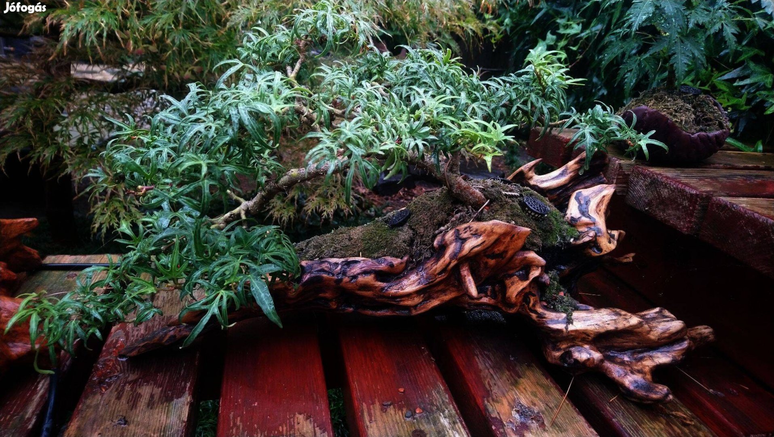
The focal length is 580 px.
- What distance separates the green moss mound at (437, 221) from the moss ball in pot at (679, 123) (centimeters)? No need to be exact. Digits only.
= 38
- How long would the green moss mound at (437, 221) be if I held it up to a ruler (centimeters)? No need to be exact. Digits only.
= 33
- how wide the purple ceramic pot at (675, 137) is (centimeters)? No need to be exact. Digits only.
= 14
